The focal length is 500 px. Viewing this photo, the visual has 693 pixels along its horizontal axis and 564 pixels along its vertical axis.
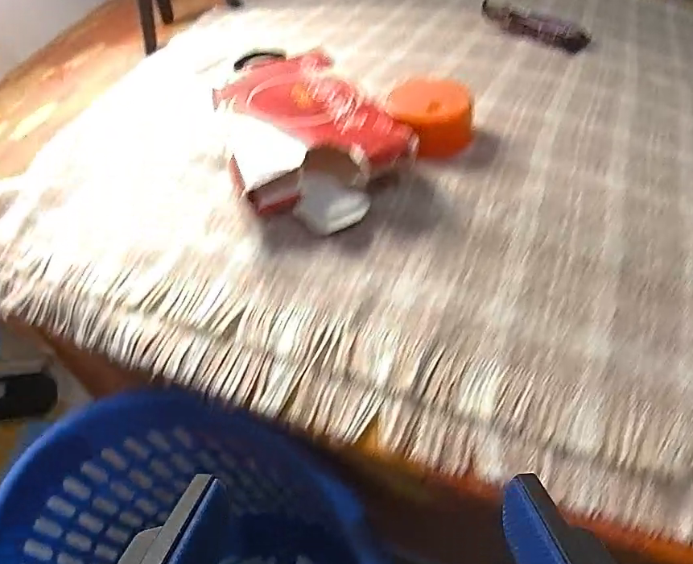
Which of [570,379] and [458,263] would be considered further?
[458,263]

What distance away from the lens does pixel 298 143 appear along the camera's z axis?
0.745ft

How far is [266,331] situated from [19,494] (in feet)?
0.645

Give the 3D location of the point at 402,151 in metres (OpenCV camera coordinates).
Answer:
(0.024, -0.058, 0.212)

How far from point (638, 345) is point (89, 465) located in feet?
0.993

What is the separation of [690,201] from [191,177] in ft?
0.878

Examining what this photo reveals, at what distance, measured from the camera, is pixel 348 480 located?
201 millimetres

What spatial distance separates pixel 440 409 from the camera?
6.45 inches

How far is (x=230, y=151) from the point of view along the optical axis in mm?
241

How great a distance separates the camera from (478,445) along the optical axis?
0.509 ft

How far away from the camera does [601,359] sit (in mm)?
163

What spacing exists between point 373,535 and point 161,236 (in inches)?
6.99

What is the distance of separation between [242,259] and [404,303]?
0.256ft

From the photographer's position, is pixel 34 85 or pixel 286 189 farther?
pixel 34 85

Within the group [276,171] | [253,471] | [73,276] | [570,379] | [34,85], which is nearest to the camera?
[570,379]

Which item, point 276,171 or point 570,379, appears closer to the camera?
point 570,379

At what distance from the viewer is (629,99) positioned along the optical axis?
26.6 cm

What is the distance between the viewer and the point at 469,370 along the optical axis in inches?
6.74

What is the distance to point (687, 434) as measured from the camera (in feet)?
0.457

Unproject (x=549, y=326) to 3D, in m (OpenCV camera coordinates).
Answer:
(0.076, 0.015, 0.176)

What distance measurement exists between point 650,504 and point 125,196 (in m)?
0.301

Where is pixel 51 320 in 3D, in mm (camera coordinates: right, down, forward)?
(-162, 16, 237)

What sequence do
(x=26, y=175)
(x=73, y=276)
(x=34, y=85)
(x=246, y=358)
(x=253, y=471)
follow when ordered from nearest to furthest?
(x=246, y=358) → (x=73, y=276) → (x=253, y=471) → (x=26, y=175) → (x=34, y=85)
